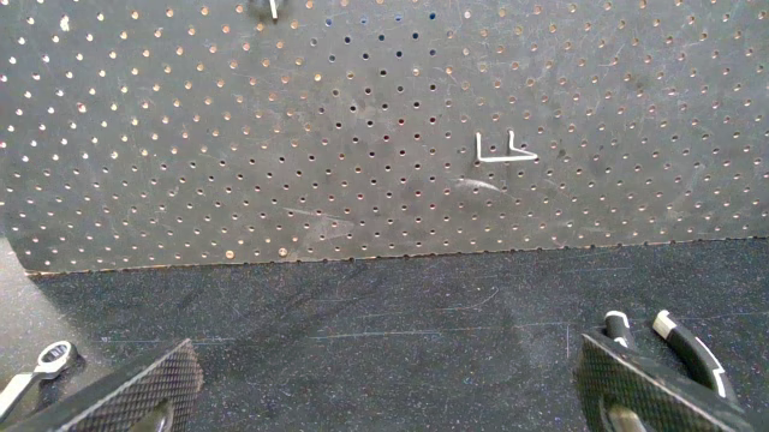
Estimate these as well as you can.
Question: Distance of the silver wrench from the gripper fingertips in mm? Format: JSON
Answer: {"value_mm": 306}

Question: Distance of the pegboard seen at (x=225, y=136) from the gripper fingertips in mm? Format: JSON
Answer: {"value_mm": 280}

